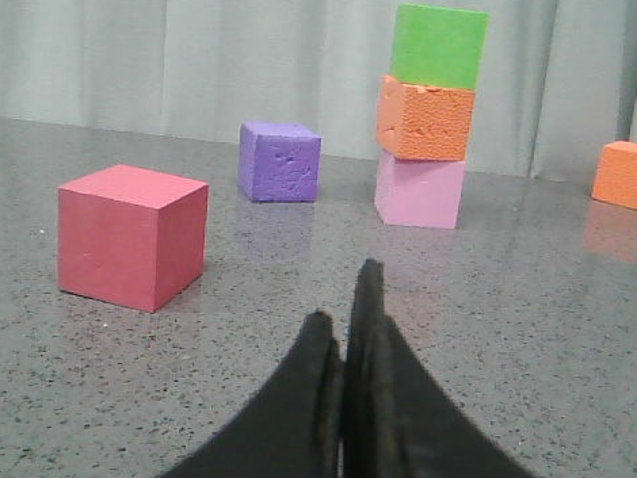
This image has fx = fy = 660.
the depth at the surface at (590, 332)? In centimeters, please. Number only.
39.8
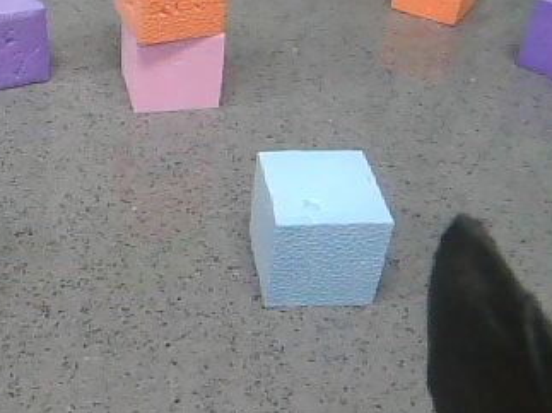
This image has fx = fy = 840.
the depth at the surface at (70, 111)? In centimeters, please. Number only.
57.1
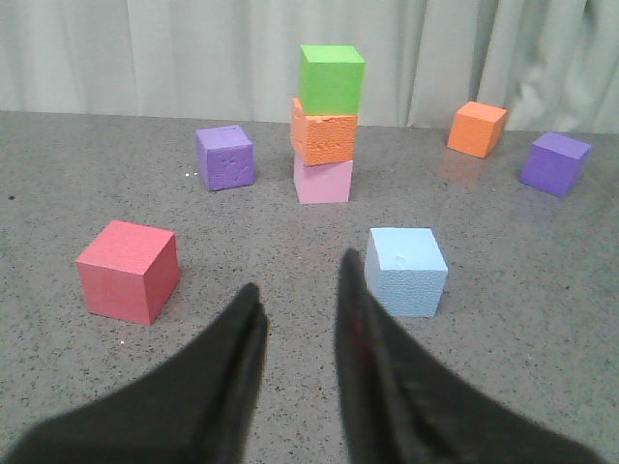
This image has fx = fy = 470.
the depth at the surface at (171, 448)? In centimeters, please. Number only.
5.5
